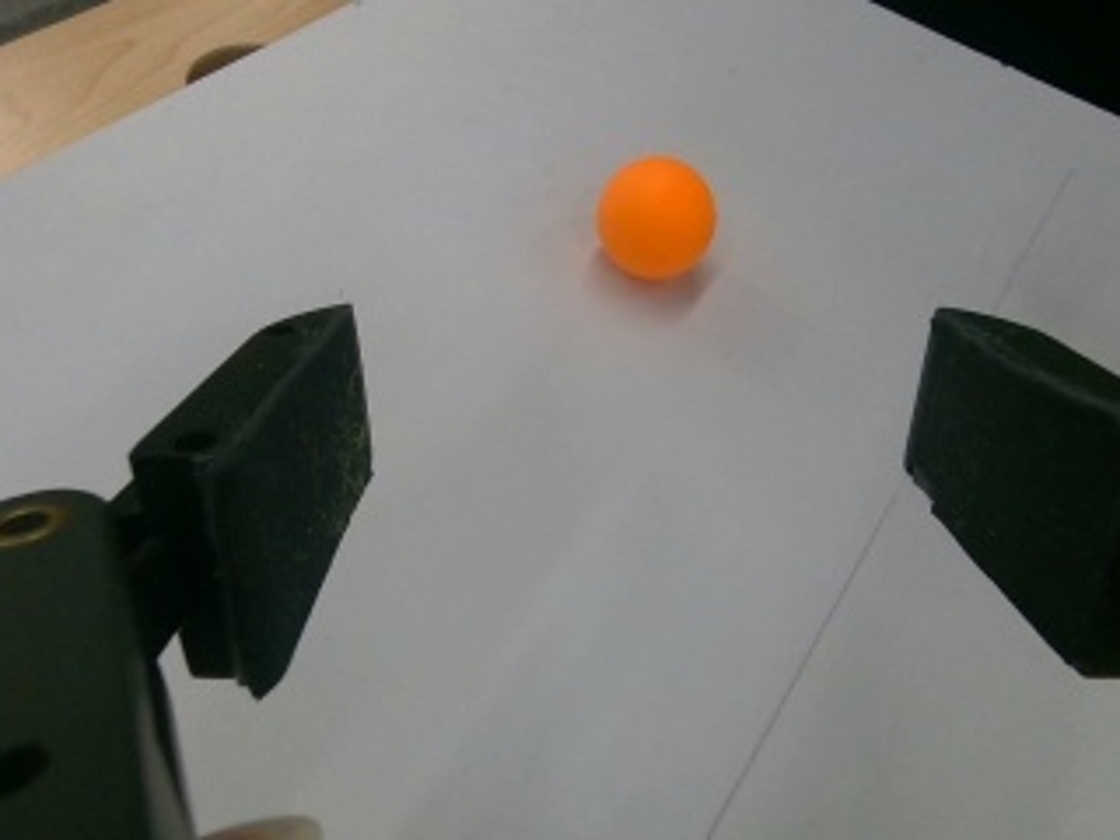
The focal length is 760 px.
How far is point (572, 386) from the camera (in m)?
0.239
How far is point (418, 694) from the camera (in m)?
0.184
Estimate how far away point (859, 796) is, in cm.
18.4
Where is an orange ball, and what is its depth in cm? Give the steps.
Location: (656, 218)
Edge pixels: (656, 155), (656, 285)
Span in the image = 285 − 155 = 130 px
Real span ≈ 4.1 cm
Depth = focal length × real span / span in the image = 760 × 4.1 / 130 = 24.0 cm
